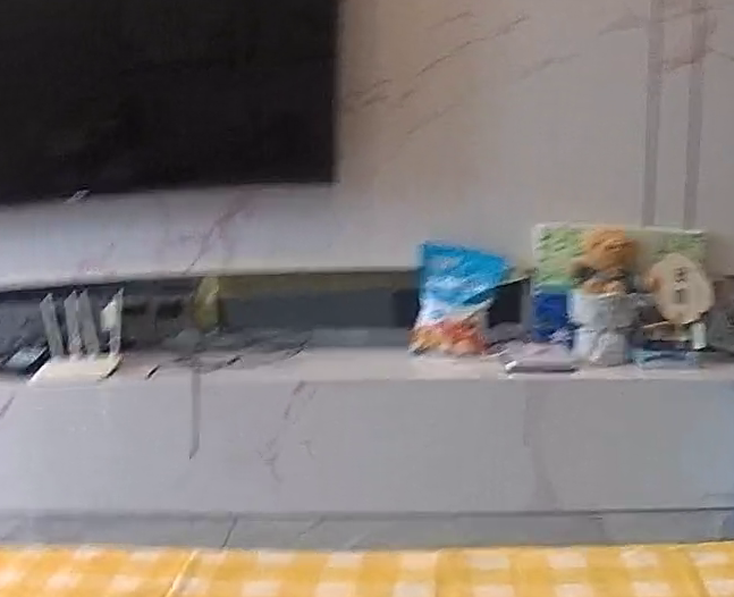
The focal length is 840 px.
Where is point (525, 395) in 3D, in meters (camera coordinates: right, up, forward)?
(0.321, -0.196, 1.699)

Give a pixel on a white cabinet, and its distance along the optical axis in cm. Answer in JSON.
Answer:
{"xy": [345, 421], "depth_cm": 173.9}

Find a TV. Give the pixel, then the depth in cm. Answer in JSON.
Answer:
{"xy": [118, 47], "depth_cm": 181.6}

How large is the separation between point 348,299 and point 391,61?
1.792 feet

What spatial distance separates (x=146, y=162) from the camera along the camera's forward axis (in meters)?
1.852

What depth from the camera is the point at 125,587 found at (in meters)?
0.678

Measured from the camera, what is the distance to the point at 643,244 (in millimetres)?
1852

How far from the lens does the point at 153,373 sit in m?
1.788

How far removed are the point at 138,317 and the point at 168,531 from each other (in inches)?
20.66

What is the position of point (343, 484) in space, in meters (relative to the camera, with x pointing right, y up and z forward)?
(-0.054, -0.383, 1.755)

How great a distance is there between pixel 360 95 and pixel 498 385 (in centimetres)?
71.4

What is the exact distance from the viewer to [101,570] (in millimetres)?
712

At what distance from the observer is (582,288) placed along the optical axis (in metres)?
1.801

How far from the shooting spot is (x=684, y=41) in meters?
1.800

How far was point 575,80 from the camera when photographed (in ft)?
6.018

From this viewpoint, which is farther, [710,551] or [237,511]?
[237,511]

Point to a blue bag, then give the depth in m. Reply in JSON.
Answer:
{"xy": [453, 313], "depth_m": 1.879}

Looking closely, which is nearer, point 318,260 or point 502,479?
point 502,479

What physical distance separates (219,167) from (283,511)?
29.53 inches
